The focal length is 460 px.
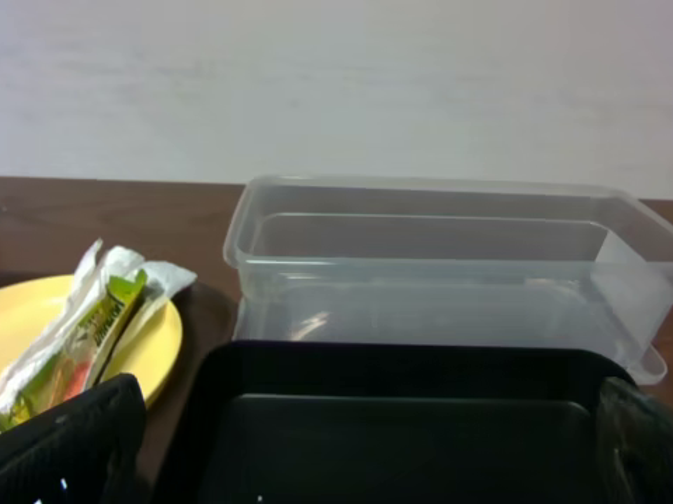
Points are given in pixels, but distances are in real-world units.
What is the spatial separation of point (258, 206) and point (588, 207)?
0.927ft

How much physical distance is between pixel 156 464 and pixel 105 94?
46.4 cm

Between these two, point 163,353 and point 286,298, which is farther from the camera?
point 163,353

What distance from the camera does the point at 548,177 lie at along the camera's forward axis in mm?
617

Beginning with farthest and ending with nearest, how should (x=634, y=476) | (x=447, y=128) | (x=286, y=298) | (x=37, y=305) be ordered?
1. (x=447, y=128)
2. (x=37, y=305)
3. (x=286, y=298)
4. (x=634, y=476)

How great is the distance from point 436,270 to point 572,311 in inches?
4.96

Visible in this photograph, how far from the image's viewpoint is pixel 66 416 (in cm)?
7.9

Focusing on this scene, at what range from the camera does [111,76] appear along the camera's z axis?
0.550 m

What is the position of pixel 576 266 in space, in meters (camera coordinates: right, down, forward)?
(0.151, 0.009, 0.275)

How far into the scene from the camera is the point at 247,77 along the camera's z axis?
55.1 centimetres

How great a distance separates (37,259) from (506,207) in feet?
1.439

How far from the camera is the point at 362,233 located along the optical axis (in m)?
0.394

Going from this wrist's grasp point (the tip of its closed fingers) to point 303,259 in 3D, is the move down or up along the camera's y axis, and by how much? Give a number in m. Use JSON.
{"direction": "up", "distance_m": 0.030}

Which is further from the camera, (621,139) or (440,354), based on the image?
(621,139)

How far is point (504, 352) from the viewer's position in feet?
0.960

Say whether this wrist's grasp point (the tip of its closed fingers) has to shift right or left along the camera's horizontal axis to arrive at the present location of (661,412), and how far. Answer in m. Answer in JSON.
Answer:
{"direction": "right", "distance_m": 0.049}

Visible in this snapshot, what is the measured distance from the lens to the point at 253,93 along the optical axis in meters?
0.560

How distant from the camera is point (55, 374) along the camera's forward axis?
286mm

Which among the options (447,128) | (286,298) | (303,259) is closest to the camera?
(303,259)

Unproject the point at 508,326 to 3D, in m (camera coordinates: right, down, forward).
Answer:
(0.128, 0.056, 0.331)

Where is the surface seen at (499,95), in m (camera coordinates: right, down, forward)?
(0.207, -0.198, 0.561)

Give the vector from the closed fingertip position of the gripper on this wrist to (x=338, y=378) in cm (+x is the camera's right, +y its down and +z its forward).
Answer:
(-0.3, 5.0, 20.8)

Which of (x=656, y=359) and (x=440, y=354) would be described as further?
(x=656, y=359)

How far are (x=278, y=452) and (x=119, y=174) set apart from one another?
1.564 ft

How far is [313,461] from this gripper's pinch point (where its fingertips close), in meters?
0.194

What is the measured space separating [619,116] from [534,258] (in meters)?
0.313

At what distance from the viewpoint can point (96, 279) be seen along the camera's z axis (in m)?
0.358
